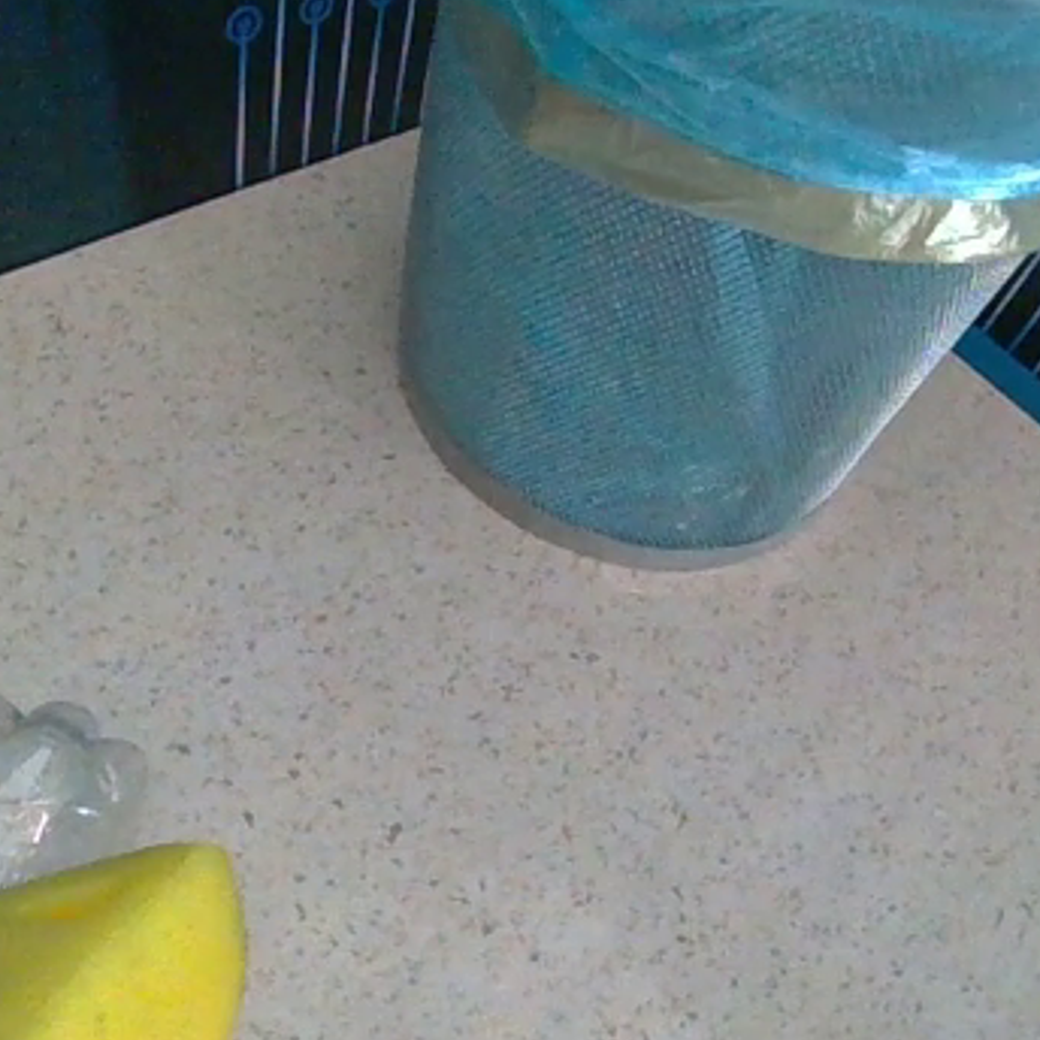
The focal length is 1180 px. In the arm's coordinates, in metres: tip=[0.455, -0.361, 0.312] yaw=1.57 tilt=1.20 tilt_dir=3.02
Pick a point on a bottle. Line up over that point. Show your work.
Bottle: at (10, 799)
Where the gripper would land: below the picture
Error right in the picture: about -0.113 m
Error up in the picture: about 0.120 m
Picture right, in the arm's axes = (cos(yaw), sin(yaw)) = (cos(1.57), sin(1.57)) = (0.001, 1.000)
Picture up, in the arm's axes = (-sin(yaw), cos(yaw)) = (-1.000, 0.001)
Move = error right * picture right + error up * picture up = -0.113 * (0.001, 1.000) + 0.120 * (-1.000, 0.001) = (-0.120, -0.113) m
New position = tip + move = (0.455, -0.361) + (-0.120, -0.113) = (0.335, -0.474) m
Length of the move = sqrt((-0.120)^2 + (-0.113)^2) = 0.165 m
Lined up already (within 0.02 m)? 0.165 >= 0.02, so no
